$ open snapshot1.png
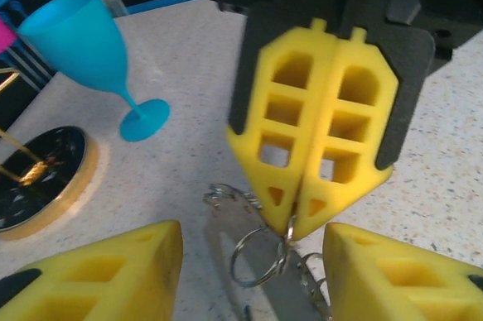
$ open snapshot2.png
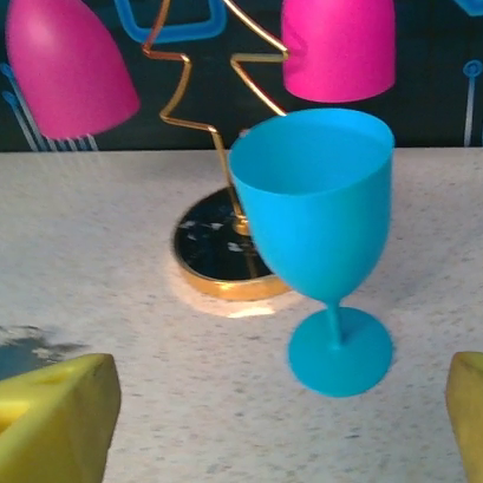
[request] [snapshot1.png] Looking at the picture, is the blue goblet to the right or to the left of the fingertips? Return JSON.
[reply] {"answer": "left"}
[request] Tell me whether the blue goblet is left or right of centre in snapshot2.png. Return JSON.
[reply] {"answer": "right"}
